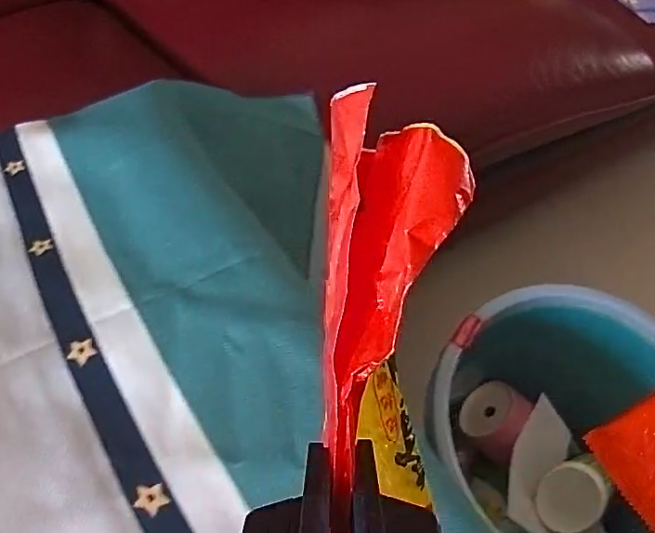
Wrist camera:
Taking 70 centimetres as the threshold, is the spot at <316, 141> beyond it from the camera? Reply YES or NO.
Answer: NO.
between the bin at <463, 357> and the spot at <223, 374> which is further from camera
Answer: The bin at <463, 357>.
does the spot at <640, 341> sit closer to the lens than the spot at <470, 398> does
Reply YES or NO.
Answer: YES.
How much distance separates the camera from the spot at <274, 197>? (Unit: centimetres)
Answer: 49.9 centimetres.
